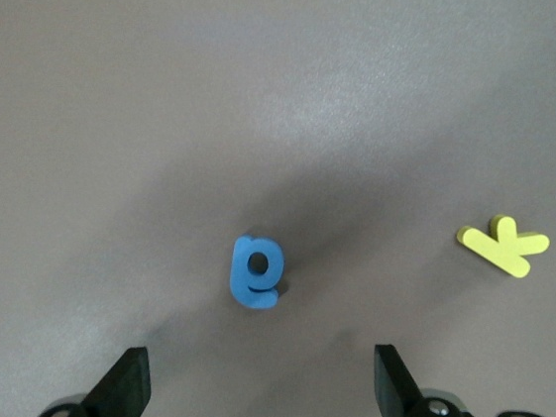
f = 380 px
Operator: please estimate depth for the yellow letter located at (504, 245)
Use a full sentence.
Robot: The yellow letter located at (504, 245) appears at a camera distance of 0.164 meters.
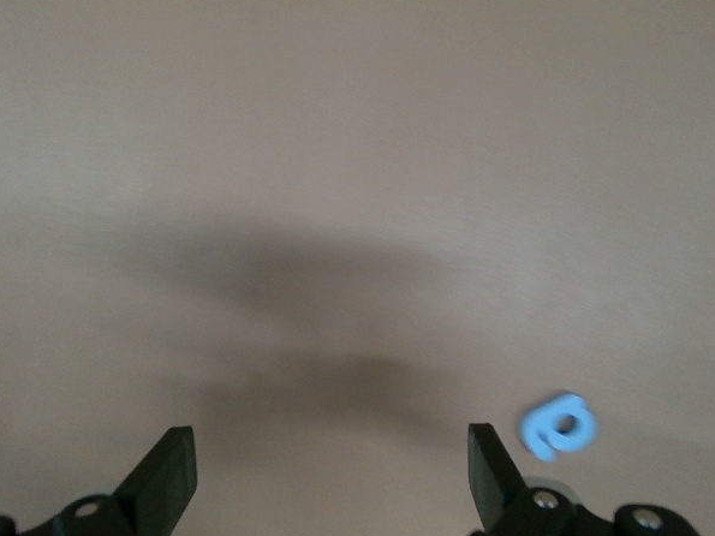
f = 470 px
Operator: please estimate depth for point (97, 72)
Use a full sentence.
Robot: Point (97, 72) appears at a camera distance of 0.255 meters.
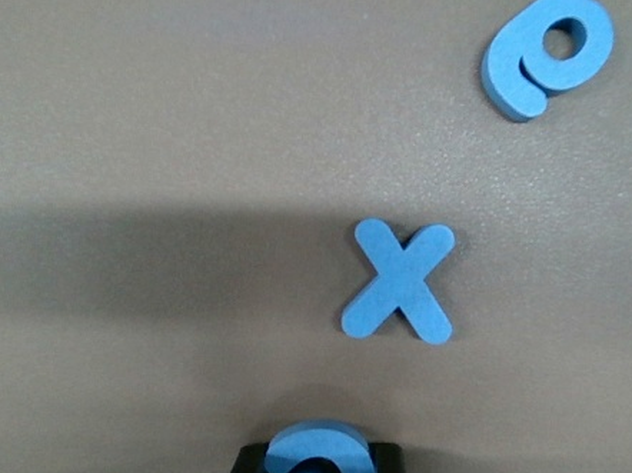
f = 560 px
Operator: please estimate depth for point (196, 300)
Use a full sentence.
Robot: Point (196, 300) appears at a camera distance of 0.153 meters.
